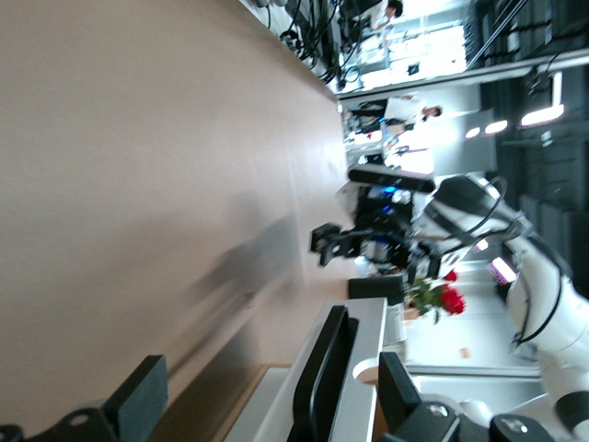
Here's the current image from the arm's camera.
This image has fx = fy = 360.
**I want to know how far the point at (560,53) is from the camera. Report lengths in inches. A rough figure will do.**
47 in.

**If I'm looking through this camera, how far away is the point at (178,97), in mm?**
387 mm.

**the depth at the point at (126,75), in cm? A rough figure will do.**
31 cm.

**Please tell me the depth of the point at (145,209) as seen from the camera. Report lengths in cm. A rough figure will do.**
32 cm.

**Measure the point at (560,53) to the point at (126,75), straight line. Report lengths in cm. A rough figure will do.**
143 cm.

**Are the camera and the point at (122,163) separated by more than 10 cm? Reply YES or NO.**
YES.

